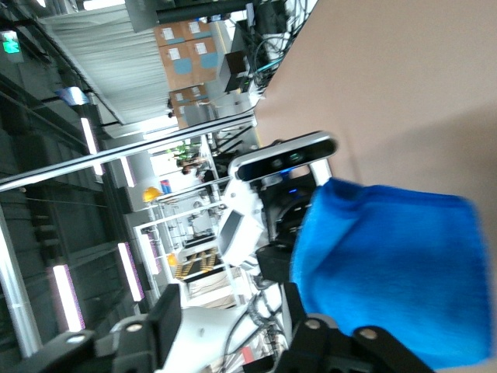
the towel at 388,273 vertical offset from gripper line, tool frame ... 0.1 inches up
left or right from the fingertips to the towel at 388,273 ... right
the towel at 388,273 forward offset from the jaw tips along the approach axis ... 1.0 inches
